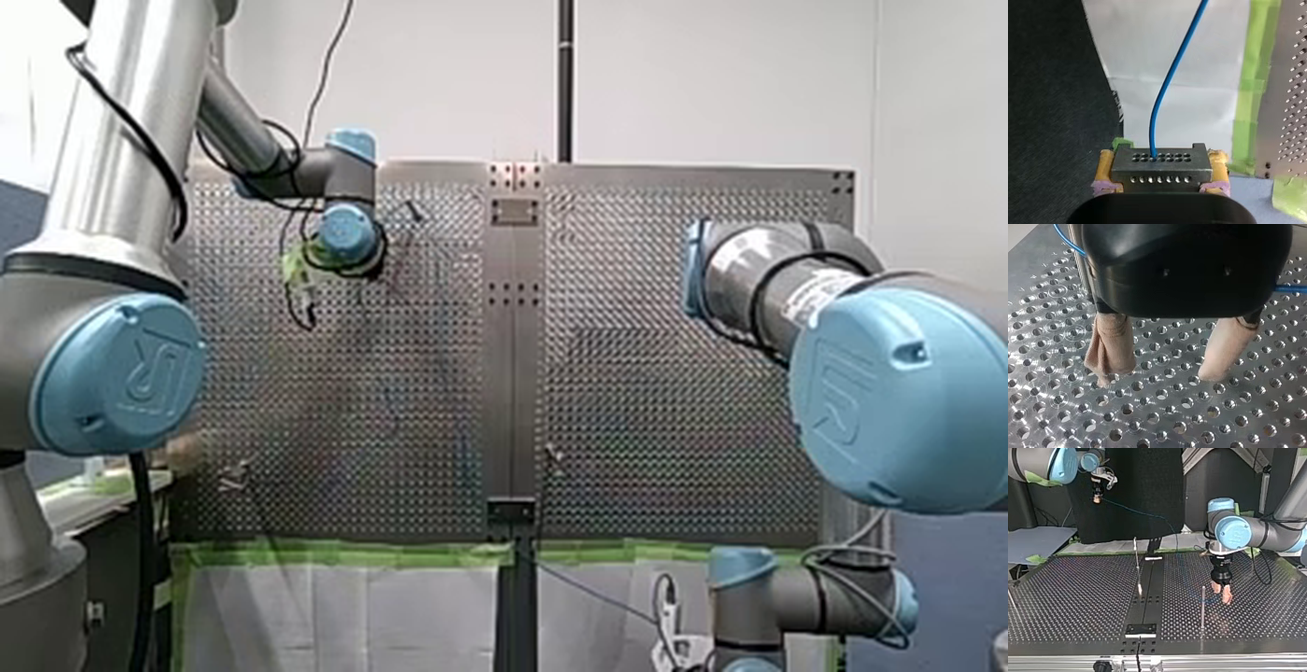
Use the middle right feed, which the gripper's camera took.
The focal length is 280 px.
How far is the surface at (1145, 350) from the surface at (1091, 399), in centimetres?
6.0 centimetres
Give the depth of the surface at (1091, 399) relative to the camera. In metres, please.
0.211 metres
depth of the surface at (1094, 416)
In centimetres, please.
20.3 centimetres
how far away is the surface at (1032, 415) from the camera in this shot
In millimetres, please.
202 millimetres
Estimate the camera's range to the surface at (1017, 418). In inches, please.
7.9 inches
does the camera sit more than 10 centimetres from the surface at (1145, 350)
yes
